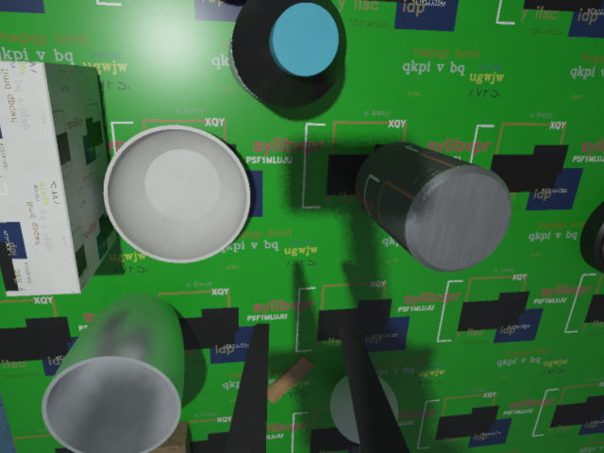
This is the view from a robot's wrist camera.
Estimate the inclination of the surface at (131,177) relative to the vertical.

approximately 41 deg

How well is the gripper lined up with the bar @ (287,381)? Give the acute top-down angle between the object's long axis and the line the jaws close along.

approximately 47 deg

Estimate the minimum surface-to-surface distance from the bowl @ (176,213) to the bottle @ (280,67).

approximately 3.9 cm

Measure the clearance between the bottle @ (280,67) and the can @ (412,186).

approximately 8.3 cm

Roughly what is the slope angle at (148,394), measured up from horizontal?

approximately 84 deg

